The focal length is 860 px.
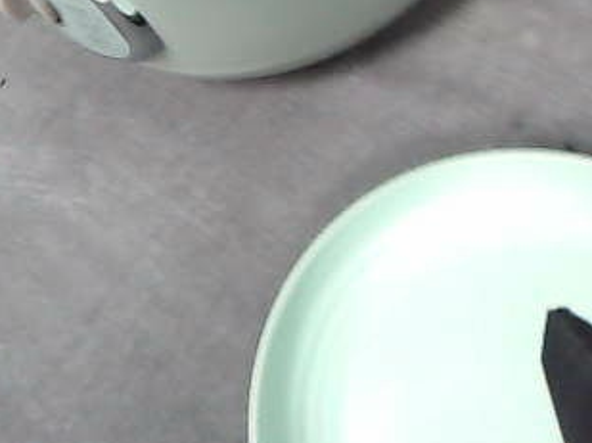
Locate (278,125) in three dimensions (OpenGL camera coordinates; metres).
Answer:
(-0.008, 0.046, -0.411)

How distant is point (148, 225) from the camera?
1.368 feet

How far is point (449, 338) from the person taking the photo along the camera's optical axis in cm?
35.1

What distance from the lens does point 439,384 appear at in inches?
13.70

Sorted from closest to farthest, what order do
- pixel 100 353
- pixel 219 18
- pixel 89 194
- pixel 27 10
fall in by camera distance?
1. pixel 219 18
2. pixel 27 10
3. pixel 100 353
4. pixel 89 194

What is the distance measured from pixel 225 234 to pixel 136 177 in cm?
5.9

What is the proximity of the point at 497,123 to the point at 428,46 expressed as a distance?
1.99 inches

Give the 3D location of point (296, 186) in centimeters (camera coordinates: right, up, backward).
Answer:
(0.0, 1.6, -39.9)

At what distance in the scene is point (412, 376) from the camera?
1.152 feet

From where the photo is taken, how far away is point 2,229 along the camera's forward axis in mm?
442

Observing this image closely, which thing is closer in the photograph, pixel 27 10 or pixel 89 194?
pixel 27 10

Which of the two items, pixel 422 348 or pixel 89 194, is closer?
pixel 422 348

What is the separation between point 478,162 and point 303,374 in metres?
0.11

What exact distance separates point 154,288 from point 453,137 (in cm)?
15.3

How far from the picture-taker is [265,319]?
385 millimetres

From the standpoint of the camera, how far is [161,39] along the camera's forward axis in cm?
35.8

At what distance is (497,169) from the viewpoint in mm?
350

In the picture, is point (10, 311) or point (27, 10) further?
point (10, 311)

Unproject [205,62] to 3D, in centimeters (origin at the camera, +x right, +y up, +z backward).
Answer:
(-3.9, 7.0, -37.4)

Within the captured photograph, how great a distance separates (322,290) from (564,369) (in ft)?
0.82

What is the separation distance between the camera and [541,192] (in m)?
0.35

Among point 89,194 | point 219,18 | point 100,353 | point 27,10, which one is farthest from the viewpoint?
point 89,194

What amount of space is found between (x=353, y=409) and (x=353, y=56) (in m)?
0.16
